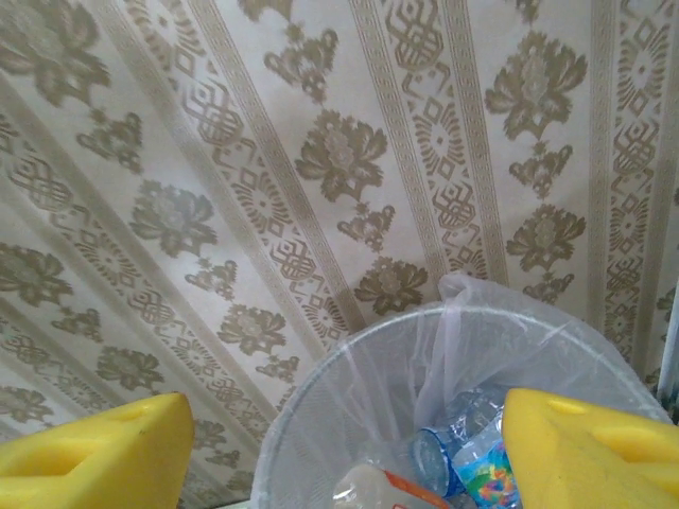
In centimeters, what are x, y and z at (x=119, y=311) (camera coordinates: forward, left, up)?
(37.6, 20.4, -5.2)

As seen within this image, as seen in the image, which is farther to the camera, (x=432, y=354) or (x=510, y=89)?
(x=432, y=354)

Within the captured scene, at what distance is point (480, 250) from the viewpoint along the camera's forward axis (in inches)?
14.37

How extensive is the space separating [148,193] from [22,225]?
0.343ft

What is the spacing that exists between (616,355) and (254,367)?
32.4cm

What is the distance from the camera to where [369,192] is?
1.058 feet

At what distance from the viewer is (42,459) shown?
6.9 cm

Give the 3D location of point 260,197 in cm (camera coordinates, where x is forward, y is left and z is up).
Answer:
(31.8, 6.3, 4.3)

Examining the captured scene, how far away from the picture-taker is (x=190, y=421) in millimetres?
93

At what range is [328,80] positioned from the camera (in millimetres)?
270

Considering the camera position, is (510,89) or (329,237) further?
(329,237)

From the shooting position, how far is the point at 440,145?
30.4 centimetres

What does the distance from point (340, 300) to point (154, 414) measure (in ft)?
1.02

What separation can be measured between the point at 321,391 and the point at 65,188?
255 millimetres

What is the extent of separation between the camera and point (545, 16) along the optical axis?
25.7 cm

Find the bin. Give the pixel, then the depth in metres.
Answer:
(440, 454), 0.386 metres

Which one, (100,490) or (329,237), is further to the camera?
(329,237)

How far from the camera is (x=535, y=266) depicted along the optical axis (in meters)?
0.38
